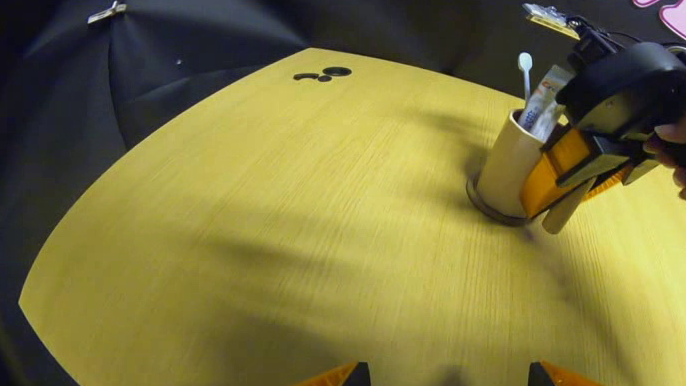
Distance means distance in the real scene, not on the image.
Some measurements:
need distance the spot at [446, 224] to the spot at [503, 93]
18 inches
need distance the spot at [204, 132] to the spot at [403, 14]
17 inches
need distance the spot at [397, 126] to the spot at [357, 169]
5 inches
the depth at the spot at [503, 93]?
23 inches
What's the distance from my viewpoint to the spot at [403, 14]?
21 inches
What's the depth of the spot at [204, 132] in this frame?
16 inches
Tell me how far into the scene the spot at [397, 126] sits, measured from the camera.
17 inches
